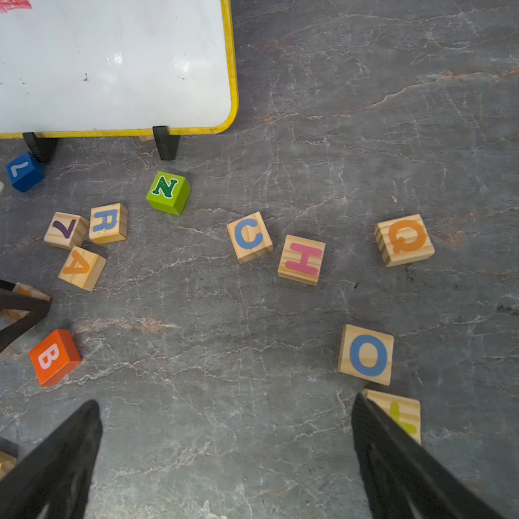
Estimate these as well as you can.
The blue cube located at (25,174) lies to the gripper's left.
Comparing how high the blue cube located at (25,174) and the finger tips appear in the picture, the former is higher.
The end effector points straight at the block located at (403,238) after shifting 12.7 centimeters right and 0.2 centimeters up.
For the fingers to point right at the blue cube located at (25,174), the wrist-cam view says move up.
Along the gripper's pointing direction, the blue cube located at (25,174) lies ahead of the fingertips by 24.2 centimeters.
